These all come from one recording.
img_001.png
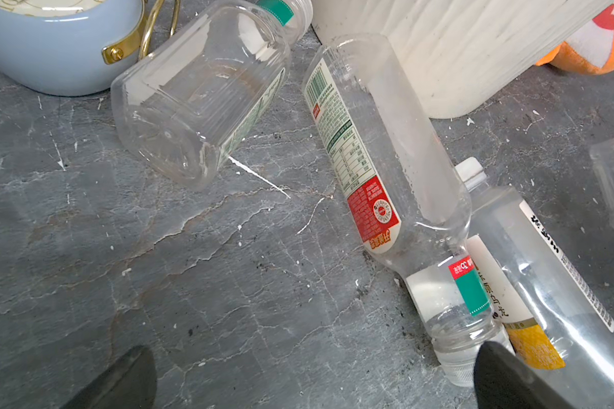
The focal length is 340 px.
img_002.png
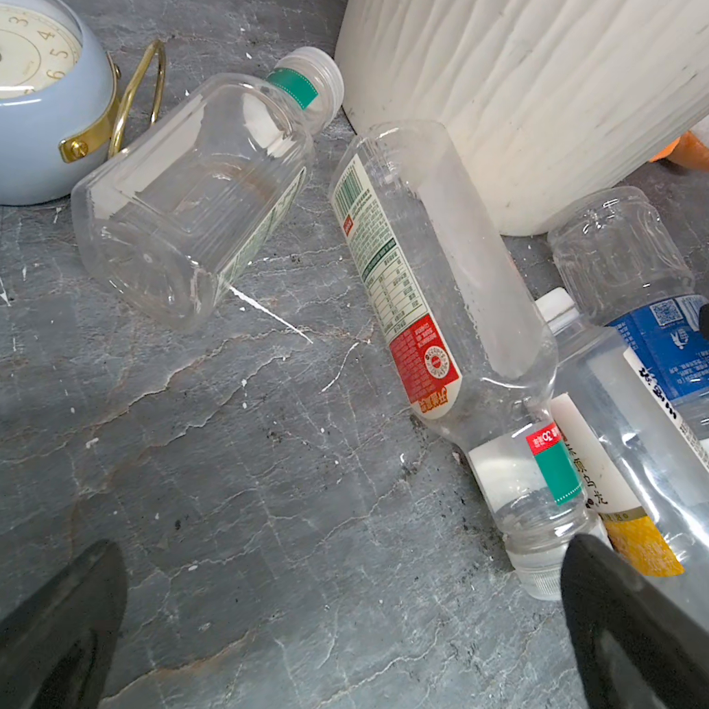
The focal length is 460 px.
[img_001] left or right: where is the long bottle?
right
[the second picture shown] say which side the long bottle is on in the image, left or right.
right
